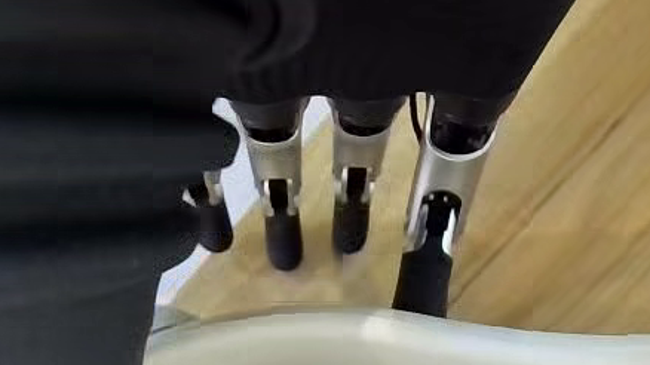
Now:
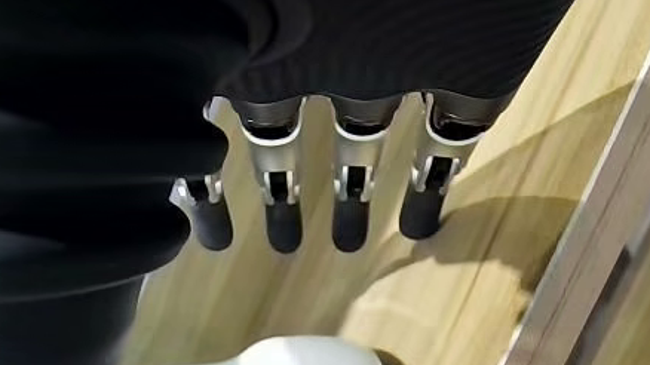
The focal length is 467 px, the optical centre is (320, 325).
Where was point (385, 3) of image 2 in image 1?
on the gripper
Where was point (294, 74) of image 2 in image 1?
on the gripper
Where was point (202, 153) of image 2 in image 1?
on the gripper
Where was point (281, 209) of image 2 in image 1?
moved
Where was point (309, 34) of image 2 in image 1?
on the gripper
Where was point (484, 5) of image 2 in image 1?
on the gripper
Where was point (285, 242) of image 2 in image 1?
moved
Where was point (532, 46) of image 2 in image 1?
on the gripper
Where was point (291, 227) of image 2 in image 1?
moved
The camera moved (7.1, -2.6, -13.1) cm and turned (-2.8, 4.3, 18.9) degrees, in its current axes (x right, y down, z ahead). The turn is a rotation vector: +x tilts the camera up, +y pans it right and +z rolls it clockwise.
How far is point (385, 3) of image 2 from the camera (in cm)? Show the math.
Same point in image 1: it moves with the camera, so can't triangulate
Depth ≈ 6.4 cm
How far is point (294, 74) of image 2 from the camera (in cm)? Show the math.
Same point in image 1: it moves with the camera, so can't triangulate
Depth ≈ 7.7 cm
